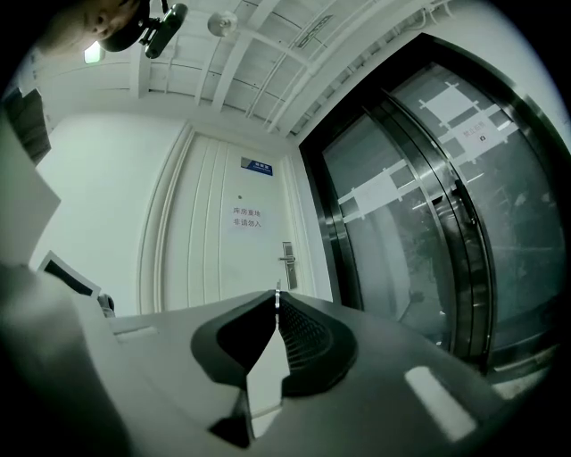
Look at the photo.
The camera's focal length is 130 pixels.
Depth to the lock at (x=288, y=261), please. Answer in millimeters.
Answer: 898 millimeters.
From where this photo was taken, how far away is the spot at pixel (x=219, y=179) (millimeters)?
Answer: 828 millimeters.
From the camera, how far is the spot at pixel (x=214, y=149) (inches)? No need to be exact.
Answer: 35 inches.
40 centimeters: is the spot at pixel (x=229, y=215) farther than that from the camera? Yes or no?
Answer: Yes.
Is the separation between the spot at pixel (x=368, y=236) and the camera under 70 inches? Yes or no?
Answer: Yes.
